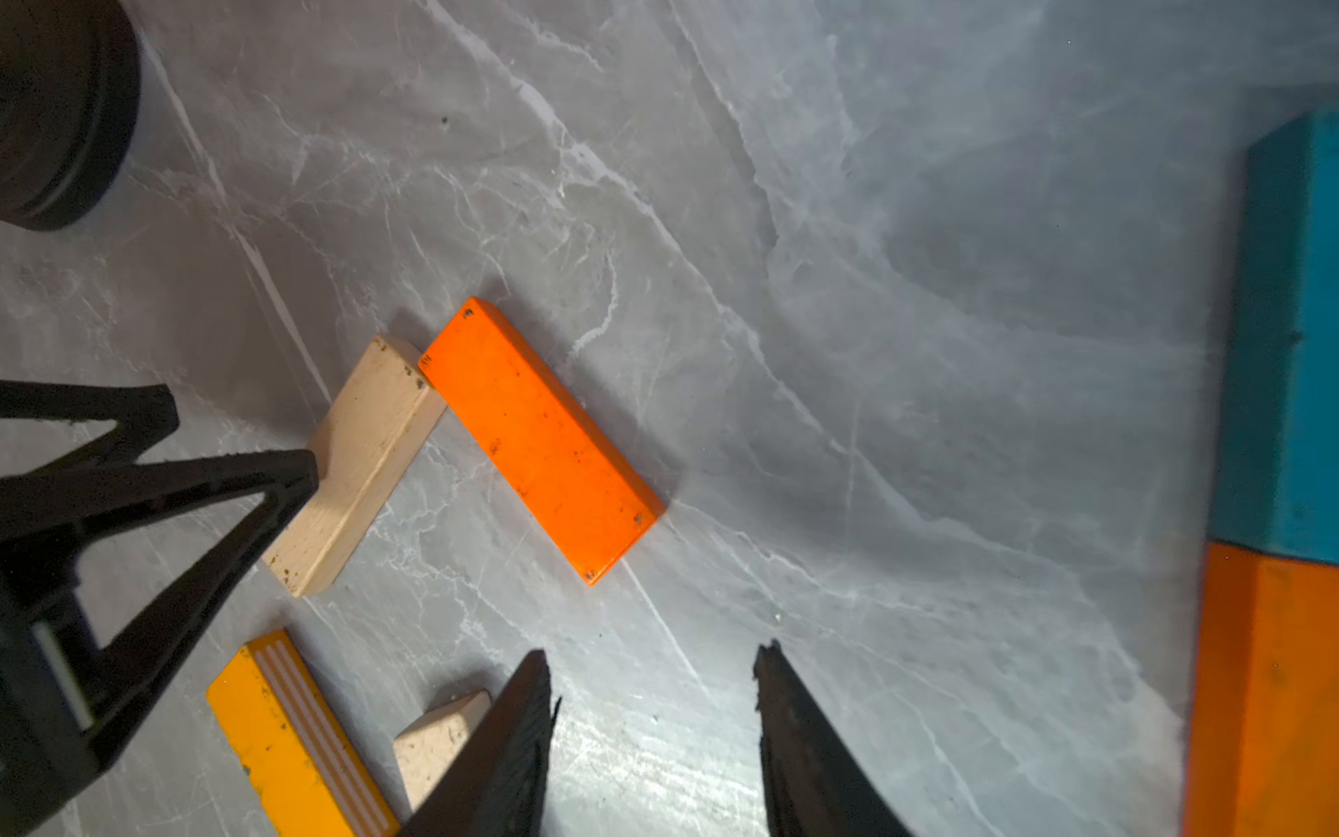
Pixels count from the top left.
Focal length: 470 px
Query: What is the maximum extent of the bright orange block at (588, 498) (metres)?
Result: I make the bright orange block at (588, 498) about 0.090m.
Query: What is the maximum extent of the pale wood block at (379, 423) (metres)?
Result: I make the pale wood block at (379, 423) about 0.090m.
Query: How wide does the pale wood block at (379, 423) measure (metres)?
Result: roughly 0.034m
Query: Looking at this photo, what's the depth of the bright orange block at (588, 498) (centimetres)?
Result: Around 14.0cm.
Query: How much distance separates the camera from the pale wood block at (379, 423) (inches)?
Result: Depth: 6.3in.
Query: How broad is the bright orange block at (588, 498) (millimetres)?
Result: Probably around 32mm.
